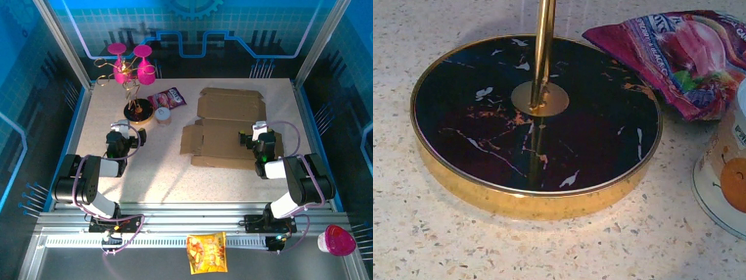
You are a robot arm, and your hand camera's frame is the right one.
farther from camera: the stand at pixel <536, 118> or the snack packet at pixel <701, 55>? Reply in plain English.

It's the snack packet.

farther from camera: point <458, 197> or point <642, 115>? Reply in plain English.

It's point <642, 115>.

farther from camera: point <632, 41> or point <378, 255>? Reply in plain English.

It's point <632, 41>.

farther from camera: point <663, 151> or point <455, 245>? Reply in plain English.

It's point <663, 151>.

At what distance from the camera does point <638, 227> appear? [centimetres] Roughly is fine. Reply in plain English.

Its depth is about 20 centimetres.

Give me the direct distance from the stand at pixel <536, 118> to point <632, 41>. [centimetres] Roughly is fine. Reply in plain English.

About 11 centimetres.

